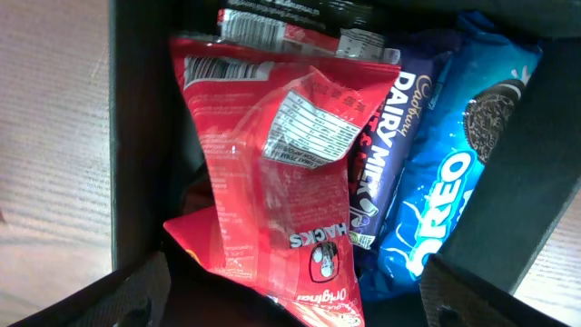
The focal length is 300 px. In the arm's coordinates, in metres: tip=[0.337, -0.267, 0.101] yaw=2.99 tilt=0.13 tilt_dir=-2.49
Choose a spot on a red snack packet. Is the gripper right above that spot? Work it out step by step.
Red snack packet: pixel (283, 107)
Where the gripper would land: (285, 219)
Gap right in the image ≈ 0.000 m
Gap up in the image ≈ 0.044 m
Image right, in the arm's axes = (cos(yaw), sin(yaw)) = (cos(2.99), sin(2.99)) = (-0.989, 0.151)
Image up, in the arm's axes = (-sin(yaw), cos(yaw)) = (-0.151, -0.989)
Move = gap right · image right + gap up · image up = 0.000 · (-0.989, 0.151) + 0.044 · (-0.151, -0.989) = (-0.007, -0.044) m
New position = tip + move = (0.337, -0.267) + (-0.007, -0.044) = (0.330, -0.311) m
Distance to move = √((-0.007)² + (-0.044)²) = 0.045 m
Lined up (within 0.02 m)? 0.045 ≥ 0.02, so no
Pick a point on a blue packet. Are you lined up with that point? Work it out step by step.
Blue packet: pixel (493, 64)
Where the gripper would land: (285, 219)
Gap right in the image ≈ 0.102 m
Gap up in the image ≈ 0.061 m
Image right, in the arm's axes = (cos(yaw), sin(yaw)) = (cos(2.99), sin(2.99)) = (-0.989, 0.151)
Image up, in the arm's axes = (-sin(yaw), cos(yaw)) = (-0.151, -0.989)
Move = gap right · image right + gap up · image up = 0.102 · (-0.989, 0.151) + 0.061 · (-0.151, -0.989) = (-0.110, -0.045) m
New position = tip + move = (0.337, -0.267) + (-0.110, -0.045) = (0.227, -0.312) m
Distance to move = √((-0.110)² + (-0.045)²) = 0.119 m
Lined up (within 0.02 m)? 0.119 ≥ 0.02, so no
